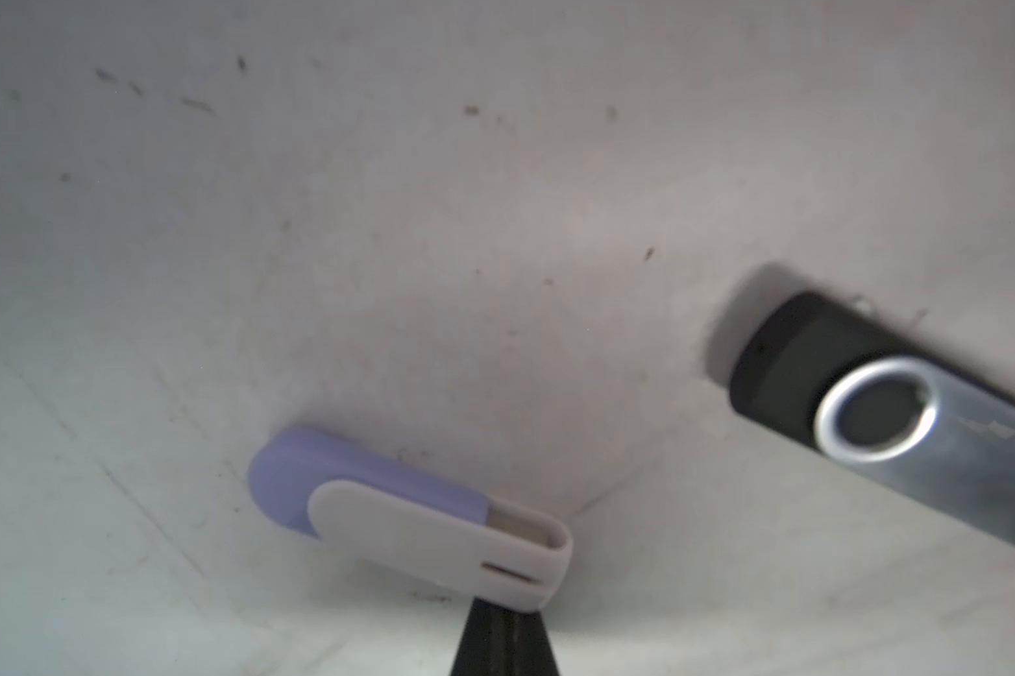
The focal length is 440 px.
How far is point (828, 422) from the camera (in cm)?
6.1
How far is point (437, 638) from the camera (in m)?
0.10
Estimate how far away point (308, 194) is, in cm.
6.5
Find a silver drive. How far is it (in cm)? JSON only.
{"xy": [977, 459], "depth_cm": 6.2}
